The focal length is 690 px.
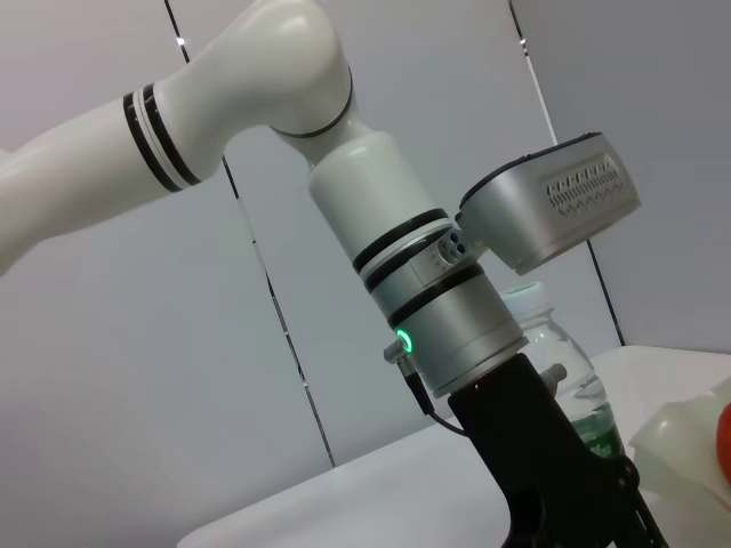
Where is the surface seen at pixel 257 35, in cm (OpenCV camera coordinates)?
(-5.7, -11.9, 34.5)

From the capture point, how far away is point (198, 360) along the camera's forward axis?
79.4 centimetres

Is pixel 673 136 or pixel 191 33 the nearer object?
pixel 673 136

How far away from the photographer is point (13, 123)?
749mm

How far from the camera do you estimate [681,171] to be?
69.8cm

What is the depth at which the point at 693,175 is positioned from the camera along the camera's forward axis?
0.683 m

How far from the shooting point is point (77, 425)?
2.516ft

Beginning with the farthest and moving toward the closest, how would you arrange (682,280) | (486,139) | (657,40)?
(486,139) > (682,280) > (657,40)

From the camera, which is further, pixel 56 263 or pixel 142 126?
pixel 56 263

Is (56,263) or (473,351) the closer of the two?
(473,351)

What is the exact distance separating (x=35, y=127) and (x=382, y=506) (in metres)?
0.539

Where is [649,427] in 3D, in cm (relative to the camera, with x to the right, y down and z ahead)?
(18.4, 10.1, 46.6)

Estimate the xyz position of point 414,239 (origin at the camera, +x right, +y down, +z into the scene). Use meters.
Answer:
(0.021, -0.019, 0.350)

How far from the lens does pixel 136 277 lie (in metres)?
0.778

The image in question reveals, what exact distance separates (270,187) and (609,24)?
1.329 ft

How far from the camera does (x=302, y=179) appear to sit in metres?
0.815

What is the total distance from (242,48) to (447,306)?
0.164 meters

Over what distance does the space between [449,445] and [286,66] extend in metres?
0.513

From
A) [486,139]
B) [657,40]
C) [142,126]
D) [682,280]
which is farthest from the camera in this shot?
[486,139]

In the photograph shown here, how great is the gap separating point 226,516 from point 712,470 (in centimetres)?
52.3

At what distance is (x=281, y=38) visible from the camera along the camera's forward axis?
0.344 meters

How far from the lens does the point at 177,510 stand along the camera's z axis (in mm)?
788

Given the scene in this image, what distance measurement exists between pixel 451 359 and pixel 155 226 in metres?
0.533
